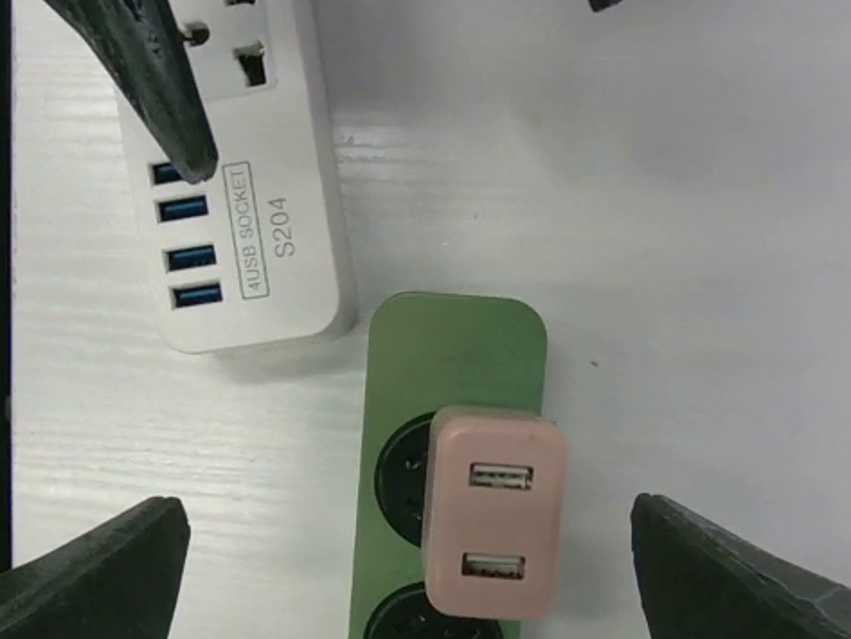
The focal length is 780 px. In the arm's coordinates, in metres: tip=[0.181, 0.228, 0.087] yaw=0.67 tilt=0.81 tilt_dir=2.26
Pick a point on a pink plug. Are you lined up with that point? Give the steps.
Pink plug: pixel (493, 510)
Where the gripper would land, going straight down: (408, 473)
Gap right in the picture ≈ 0.018 m
Gap up in the picture ≈ -0.001 m
Picture right, in the arm's axes = (cos(yaw), sin(yaw)) = (cos(0.67), sin(0.67)) = (0.784, 0.621)
Picture up, in the arm's axes = (-sin(yaw), cos(yaw)) = (-0.621, 0.784)
Move = gap right × picture right + gap up × picture up = 0.018 × (0.784, 0.621) + (-0.001) × (-0.621, 0.784) = (0.015, 0.010) m
New position = tip + move = (0.181, 0.228) + (0.015, 0.010) = (0.196, 0.238) m
Distance to move = √(0.015² + 0.010²) = 0.018 m
Lined up (within 0.02 m)? 0.018 < 0.02, so yes
